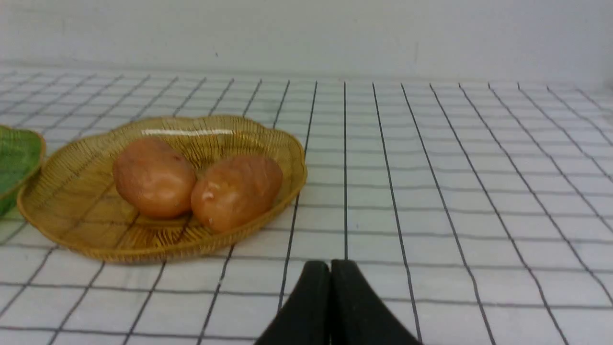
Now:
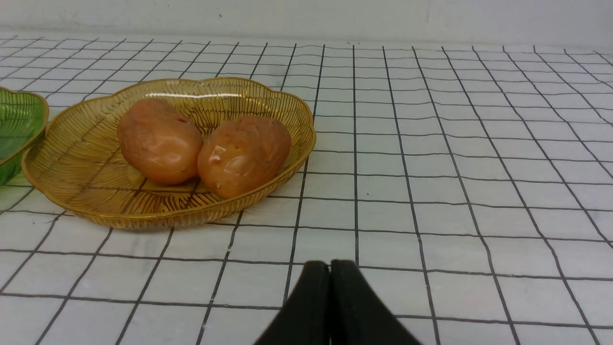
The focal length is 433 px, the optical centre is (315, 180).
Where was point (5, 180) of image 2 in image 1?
[0, 215]
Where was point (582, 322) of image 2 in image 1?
out of view
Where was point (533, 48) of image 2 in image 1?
[517, 85]
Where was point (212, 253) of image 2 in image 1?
[204, 285]
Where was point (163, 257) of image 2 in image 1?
[154, 289]
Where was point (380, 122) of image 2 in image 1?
[369, 156]
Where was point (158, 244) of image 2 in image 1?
[150, 277]
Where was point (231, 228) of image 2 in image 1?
[222, 261]
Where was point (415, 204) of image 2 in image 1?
[404, 235]
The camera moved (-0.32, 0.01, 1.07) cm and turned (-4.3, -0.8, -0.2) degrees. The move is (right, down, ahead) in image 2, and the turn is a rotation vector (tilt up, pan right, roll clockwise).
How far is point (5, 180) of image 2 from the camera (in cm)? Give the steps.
Same point in image 1: (0, 215)
Lens distortion: small
Corrected for the turn = (0, 215) rotated by (4.3, 0.8, 0.2) degrees = (10, 181)
Shift in x = 10 − 5 = 5 px, too small to triangulate
Depth ≈ 37.7 cm
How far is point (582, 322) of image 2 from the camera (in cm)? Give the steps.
Same point in image 1: out of view, so can't triangulate
Depth ≈ 27.8 cm
